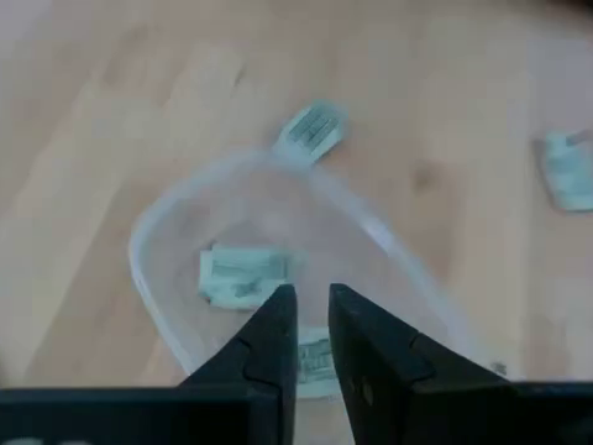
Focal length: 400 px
Out of the surface at (53,419) and the tub at (161,235), closest to the camera is the surface at (53,419).
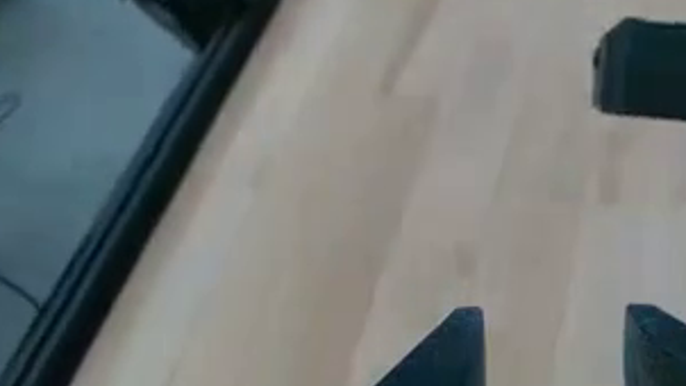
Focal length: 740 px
Out of the surface at (416,130) and the surface at (51,148), closest to the camera is the surface at (416,130).
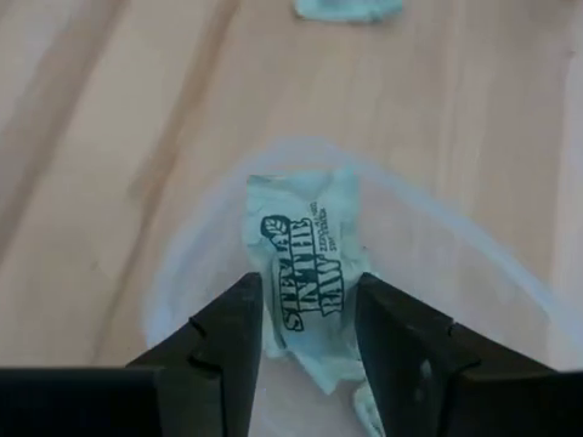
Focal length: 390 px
Out of the surface at (256,369) and the surface at (72,287), closest to the camera is the surface at (256,369).
